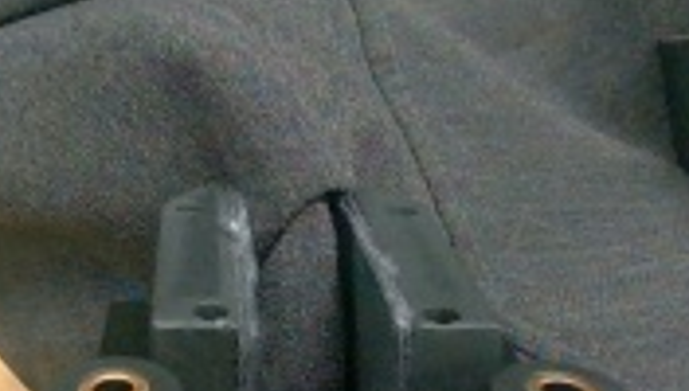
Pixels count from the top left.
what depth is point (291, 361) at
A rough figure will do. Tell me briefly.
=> It's about 9 cm away.
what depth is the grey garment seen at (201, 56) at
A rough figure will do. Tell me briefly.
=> It's about 10 cm away.
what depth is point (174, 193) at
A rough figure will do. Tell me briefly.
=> It's about 10 cm away.
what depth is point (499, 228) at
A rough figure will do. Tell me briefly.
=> It's about 12 cm away.
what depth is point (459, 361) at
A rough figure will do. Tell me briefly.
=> It's about 8 cm away.
